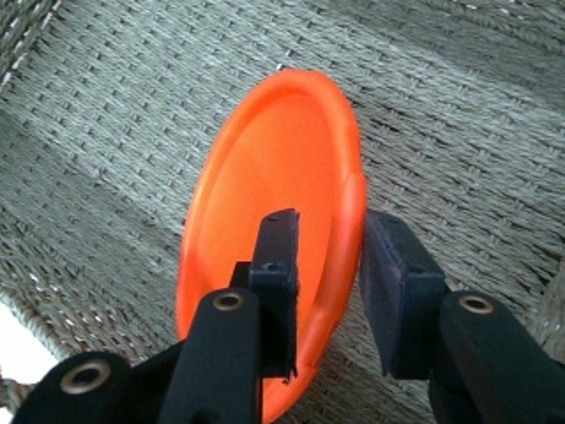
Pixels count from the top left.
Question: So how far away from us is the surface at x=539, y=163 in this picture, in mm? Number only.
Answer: 189

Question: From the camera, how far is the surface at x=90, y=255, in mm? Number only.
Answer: 251

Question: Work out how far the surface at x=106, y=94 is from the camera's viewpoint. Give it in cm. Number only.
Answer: 27.1

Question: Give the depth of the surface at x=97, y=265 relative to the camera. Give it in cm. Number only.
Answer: 24.9

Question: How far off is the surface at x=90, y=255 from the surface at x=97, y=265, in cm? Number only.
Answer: 0.9

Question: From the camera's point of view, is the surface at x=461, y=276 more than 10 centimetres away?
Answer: Yes.

